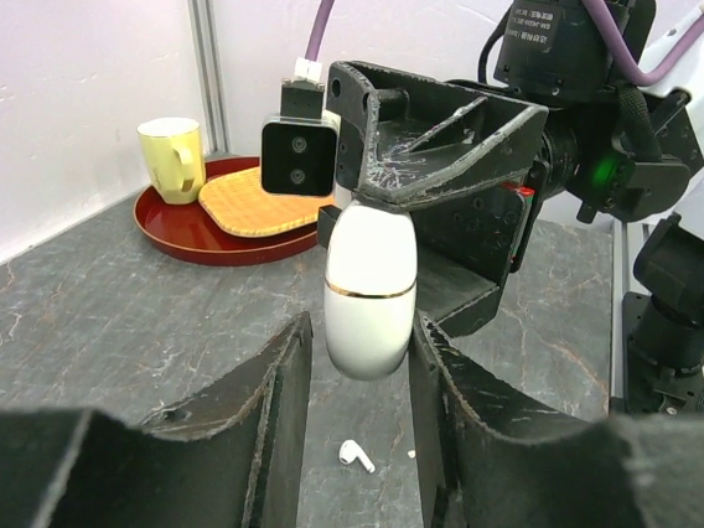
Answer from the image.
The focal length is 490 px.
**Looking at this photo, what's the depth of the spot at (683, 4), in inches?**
Roughly 22.3 in.

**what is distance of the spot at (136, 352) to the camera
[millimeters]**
About 489 mm.

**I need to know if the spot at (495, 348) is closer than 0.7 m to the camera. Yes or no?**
Yes.

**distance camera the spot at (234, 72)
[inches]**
It's about 34.6 in away.

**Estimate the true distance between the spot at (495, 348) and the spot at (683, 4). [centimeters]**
My estimate is 47.6 cm.

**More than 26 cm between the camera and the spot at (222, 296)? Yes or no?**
Yes.

